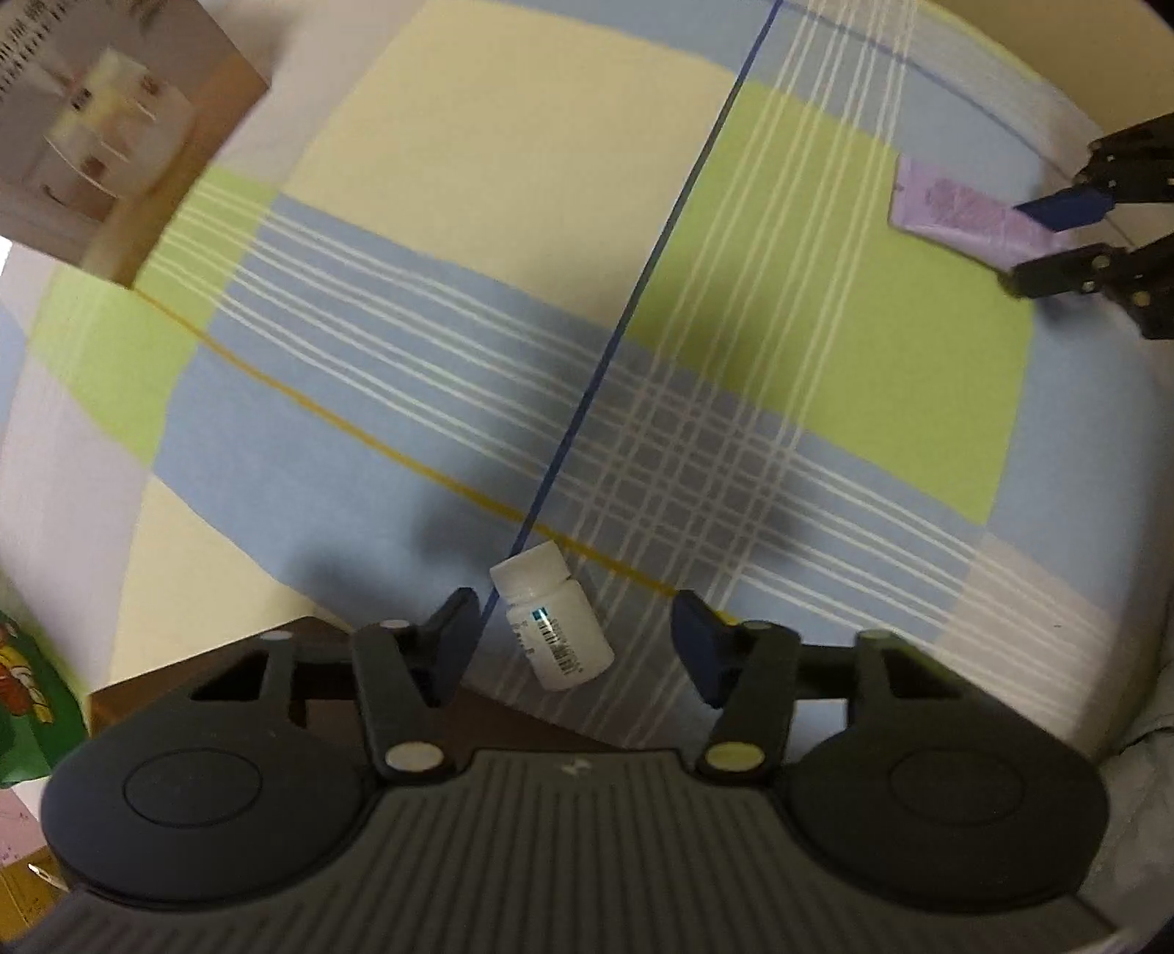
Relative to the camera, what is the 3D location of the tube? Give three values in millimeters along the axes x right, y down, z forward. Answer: [163, -112, 175]
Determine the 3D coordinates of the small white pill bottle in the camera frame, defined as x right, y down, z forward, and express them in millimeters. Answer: [-8, 46, 165]
